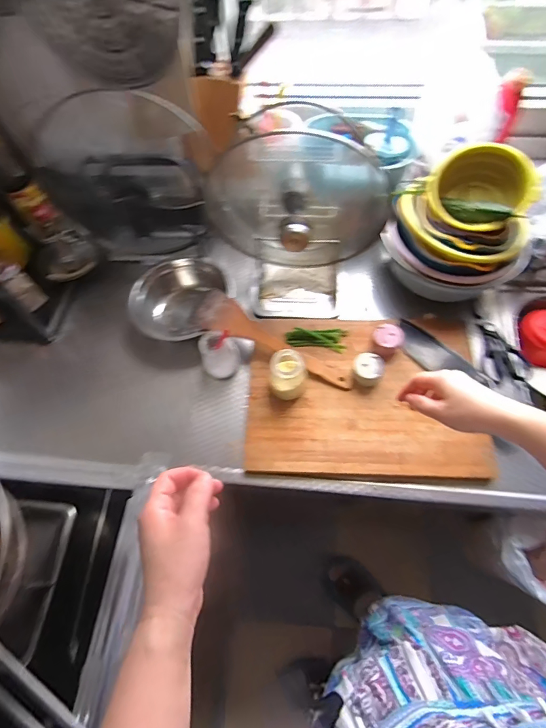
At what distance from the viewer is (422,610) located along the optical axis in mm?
590

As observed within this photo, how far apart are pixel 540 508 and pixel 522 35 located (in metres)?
0.98

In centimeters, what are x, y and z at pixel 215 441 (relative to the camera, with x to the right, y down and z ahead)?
(-10.3, 13.8, 72.0)

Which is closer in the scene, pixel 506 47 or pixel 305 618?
pixel 506 47

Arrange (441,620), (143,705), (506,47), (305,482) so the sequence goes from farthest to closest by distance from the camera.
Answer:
1. (506,47)
2. (305,482)
3. (441,620)
4. (143,705)

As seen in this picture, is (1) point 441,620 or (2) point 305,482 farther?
(2) point 305,482

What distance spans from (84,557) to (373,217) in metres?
0.76

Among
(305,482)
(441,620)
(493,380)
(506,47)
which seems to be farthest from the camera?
(506,47)

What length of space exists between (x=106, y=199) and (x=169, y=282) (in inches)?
9.81

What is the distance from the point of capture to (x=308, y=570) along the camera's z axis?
1339mm

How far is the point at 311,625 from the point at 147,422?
3.236 ft

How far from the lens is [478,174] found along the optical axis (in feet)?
2.33

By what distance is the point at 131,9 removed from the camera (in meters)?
0.60

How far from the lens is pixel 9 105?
0.71 m

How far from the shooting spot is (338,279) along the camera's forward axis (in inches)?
33.96

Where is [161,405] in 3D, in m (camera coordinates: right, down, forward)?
(-0.209, 0.078, 0.751)

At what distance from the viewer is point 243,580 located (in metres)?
1.31

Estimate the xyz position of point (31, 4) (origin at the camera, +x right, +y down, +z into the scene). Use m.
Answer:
(-0.362, -0.539, 0.602)

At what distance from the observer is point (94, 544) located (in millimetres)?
633

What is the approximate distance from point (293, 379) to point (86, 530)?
16.14 inches

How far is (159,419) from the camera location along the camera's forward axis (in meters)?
0.74

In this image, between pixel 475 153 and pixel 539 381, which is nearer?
pixel 475 153

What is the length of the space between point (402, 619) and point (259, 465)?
29.6cm
